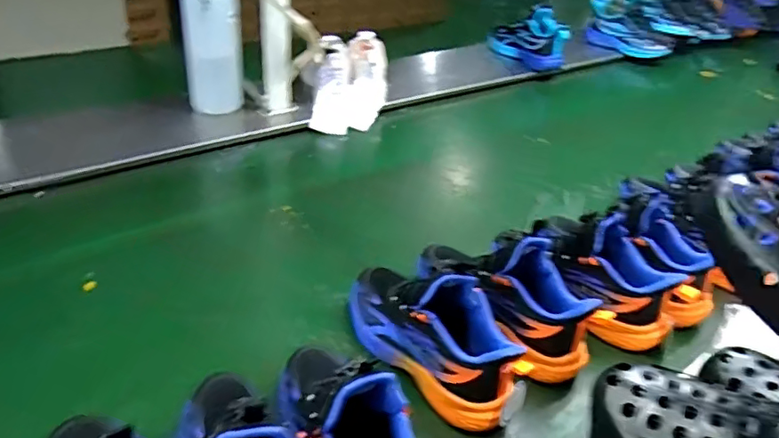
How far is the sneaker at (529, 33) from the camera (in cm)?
160.3
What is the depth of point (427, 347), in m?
0.58
